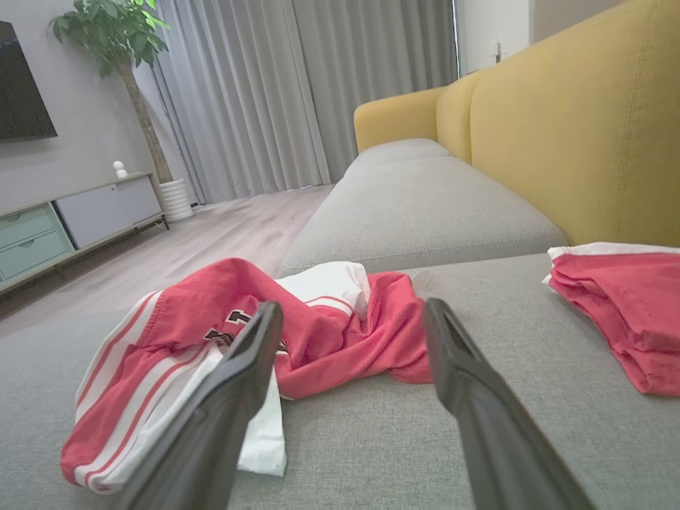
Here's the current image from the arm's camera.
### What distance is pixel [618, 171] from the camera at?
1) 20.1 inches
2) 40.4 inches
1

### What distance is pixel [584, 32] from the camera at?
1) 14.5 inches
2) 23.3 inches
2

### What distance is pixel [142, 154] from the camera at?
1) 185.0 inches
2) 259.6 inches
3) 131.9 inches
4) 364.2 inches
3

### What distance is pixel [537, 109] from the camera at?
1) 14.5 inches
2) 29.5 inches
2

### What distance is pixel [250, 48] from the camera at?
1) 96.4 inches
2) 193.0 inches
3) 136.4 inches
3

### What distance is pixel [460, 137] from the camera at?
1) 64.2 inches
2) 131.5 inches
1

